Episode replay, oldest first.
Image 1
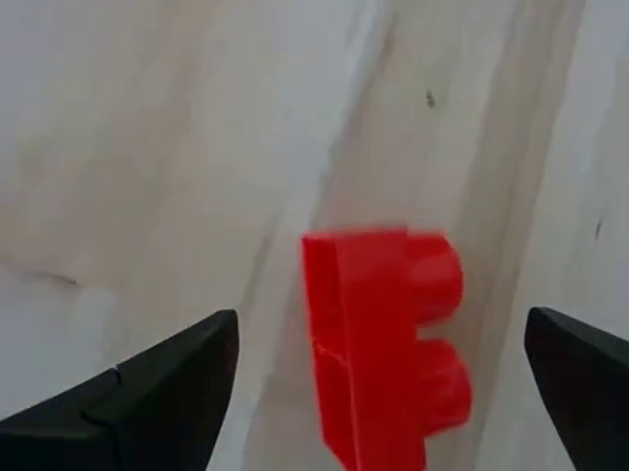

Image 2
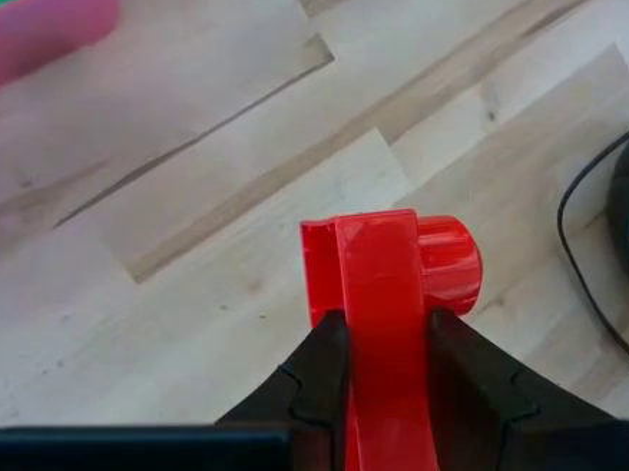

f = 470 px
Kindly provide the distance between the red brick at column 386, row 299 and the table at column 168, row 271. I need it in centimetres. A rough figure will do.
They're about 17 cm apart.

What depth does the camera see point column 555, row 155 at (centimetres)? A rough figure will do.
The depth is 31 cm.

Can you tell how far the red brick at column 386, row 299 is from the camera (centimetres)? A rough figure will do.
Somewhere near 9 cm.

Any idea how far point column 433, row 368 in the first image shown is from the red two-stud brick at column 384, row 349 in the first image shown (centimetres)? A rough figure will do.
Around 2 cm, point to point.

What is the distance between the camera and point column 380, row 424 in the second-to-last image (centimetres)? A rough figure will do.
About 11 cm from the camera.

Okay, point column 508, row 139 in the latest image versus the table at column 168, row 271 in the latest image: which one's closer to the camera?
The table at column 168, row 271 in the latest image, by the look of it.

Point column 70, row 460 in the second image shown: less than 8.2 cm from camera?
yes

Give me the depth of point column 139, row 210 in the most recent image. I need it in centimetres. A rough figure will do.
I'd say 24 cm.

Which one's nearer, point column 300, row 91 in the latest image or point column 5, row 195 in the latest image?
Closer: point column 5, row 195 in the latest image

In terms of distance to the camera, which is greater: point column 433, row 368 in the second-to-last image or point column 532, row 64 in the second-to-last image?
Point column 532, row 64 in the second-to-last image, by depth.

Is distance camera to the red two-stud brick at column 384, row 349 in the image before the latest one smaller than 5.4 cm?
no

